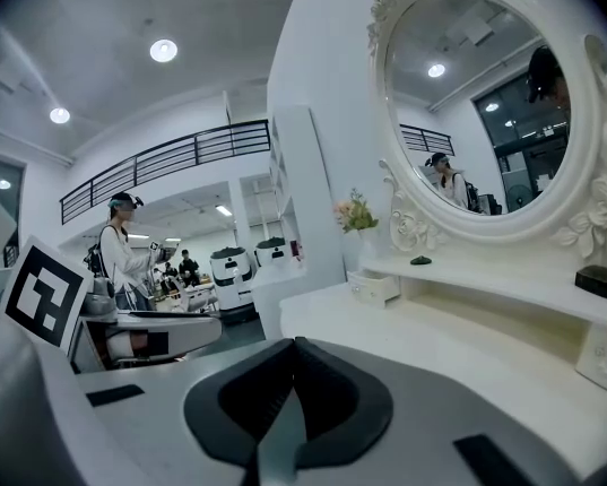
Figure out whether the point at (218,190) or the point at (189,333) is nearer the camera. the point at (189,333)
In this photo, does the point at (252,173) lie less than 4.2 meters from the point the shot was taken from? yes
Tell me how far into the scene the point at (196,225) sits, measured from the camera. I need it in m. Round it. 3.7 meters
i need the depth for the point at (230,175)
I need it in m. Round it. 2.9 meters
How far does the point at (170,137) sit from the point at (222,288) (m)? Round it. 3.4 meters
Which of the point at (222,288) and the point at (170,137) is at the greater distance from the camera? the point at (170,137)
What's the as-the-crow-flies distance from the point at (230,175) to the point at (196,225) (m)? Round it. 1.7 meters
